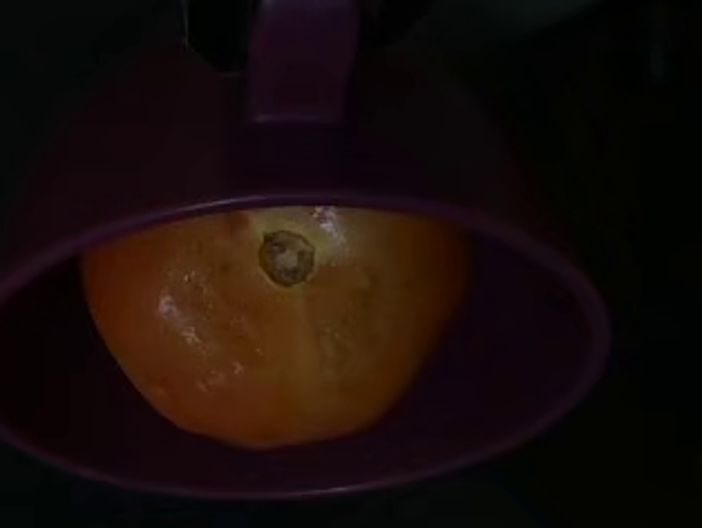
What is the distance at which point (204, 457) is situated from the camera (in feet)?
0.51

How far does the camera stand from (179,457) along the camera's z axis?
0.501ft

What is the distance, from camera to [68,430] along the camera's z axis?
141 mm

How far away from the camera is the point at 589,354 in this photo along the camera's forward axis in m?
0.14
